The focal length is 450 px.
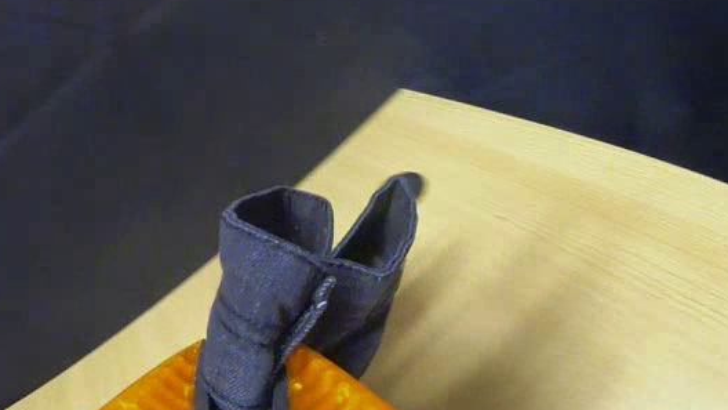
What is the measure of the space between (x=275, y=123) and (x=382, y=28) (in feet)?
0.698

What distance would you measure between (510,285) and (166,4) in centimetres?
42.9

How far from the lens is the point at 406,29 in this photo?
0.582 metres

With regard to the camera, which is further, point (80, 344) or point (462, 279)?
point (80, 344)

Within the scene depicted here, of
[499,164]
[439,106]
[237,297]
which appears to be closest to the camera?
[237,297]

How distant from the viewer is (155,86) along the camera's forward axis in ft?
1.297

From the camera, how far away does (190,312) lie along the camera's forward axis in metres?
0.502

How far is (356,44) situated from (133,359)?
54.4 cm

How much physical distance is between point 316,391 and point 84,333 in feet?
1.779

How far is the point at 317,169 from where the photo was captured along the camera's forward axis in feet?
1.979

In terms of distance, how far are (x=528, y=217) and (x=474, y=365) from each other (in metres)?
0.156

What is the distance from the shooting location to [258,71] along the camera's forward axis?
468 millimetres

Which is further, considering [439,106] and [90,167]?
[439,106]

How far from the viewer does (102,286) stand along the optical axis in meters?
0.473

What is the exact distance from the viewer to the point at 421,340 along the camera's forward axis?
349 mm

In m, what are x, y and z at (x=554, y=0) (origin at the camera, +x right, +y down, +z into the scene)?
(0.307, -0.314, 0.548)

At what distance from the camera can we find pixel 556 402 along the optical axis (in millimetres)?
255

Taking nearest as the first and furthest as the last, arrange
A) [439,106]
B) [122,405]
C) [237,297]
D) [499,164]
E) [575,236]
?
[122,405] < [237,297] < [575,236] < [499,164] < [439,106]

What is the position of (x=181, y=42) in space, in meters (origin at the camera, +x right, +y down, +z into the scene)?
(-0.178, -0.188, 0.390)

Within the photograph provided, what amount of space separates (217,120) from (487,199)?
12.07 inches

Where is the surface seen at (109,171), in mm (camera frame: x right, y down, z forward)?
(-265, -36, 408)

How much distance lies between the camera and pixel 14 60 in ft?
0.937

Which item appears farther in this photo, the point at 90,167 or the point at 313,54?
the point at 313,54
